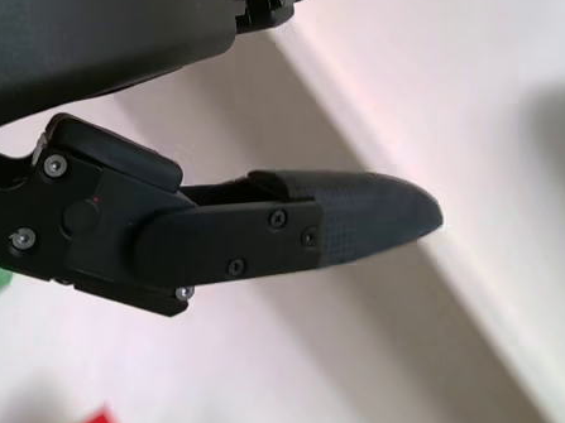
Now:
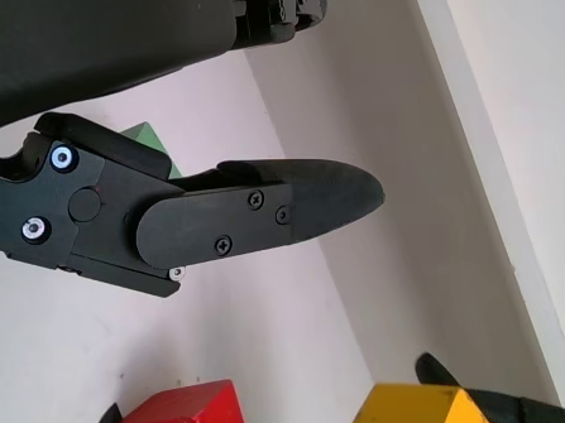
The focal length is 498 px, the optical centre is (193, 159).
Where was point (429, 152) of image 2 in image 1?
[307, 127]
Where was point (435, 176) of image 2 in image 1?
[320, 147]
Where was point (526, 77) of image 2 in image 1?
[366, 37]
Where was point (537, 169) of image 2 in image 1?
[403, 116]
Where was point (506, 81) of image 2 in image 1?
[350, 45]
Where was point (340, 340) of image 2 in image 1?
[280, 328]
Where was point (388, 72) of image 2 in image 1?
[248, 64]
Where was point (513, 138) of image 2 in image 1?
[374, 94]
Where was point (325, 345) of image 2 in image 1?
[262, 337]
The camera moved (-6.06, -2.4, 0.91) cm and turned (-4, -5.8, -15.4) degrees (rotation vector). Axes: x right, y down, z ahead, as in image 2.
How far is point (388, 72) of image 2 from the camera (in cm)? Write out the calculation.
Match in image 1: (248, 64)
Lens distortion: small
Corrected for the turn = (248, 64) rotated by (4, 5.8, 15.4) degrees = (329, 51)
Disparity in x = 329 - 388 = -59 px
Pixels from centre = 329 - 193 = 136 px
Depth = (focal length * move right - pixels from centre * move ahead) / disparity = (498 * (-6.06) - 136 * 0.91) / (-59) = (-3017.88 - 123.76) / (-59) = -3141.64 / (-59) = 53.2 cm
